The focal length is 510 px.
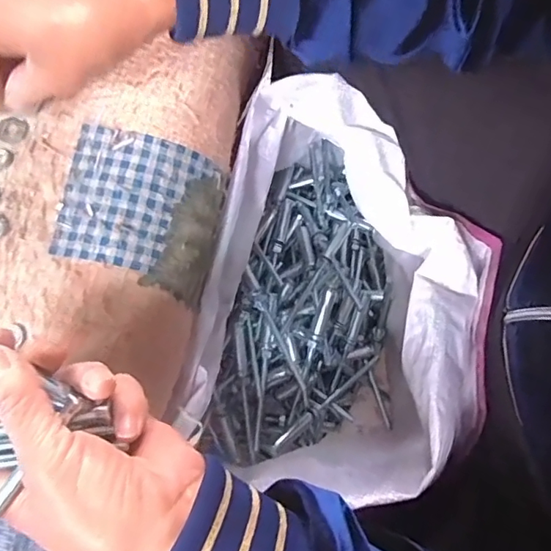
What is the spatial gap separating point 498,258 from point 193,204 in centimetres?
23.5

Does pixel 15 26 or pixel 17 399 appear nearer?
pixel 17 399

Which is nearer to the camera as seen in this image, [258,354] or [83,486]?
[83,486]

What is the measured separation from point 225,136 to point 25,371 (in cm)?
20.2

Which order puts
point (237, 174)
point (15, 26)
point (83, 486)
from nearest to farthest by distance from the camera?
point (83, 486) < point (15, 26) < point (237, 174)

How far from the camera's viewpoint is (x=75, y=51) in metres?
0.249

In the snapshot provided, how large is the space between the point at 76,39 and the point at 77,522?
21.5cm

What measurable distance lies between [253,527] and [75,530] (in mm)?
73

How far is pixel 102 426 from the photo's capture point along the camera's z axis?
0.250 meters

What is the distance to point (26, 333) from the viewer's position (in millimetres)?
294

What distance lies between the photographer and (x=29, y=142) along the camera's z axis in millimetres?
320

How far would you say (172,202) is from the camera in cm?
31.8

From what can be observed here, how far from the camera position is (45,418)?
0.729ft

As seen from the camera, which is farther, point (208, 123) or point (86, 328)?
point (208, 123)

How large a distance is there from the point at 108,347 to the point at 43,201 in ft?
0.328

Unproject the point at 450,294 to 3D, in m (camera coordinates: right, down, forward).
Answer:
(0.133, 0.014, 0.389)

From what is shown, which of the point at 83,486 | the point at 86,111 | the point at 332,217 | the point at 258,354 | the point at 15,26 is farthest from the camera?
the point at 332,217

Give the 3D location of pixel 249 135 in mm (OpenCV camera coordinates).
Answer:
(-19, -105, 380)

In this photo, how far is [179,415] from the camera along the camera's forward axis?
371 mm

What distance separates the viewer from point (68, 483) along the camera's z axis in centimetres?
21.1

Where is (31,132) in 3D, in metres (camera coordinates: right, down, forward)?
(-0.152, -0.089, 0.321)

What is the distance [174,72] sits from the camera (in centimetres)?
32.8

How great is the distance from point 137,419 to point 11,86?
0.671ft
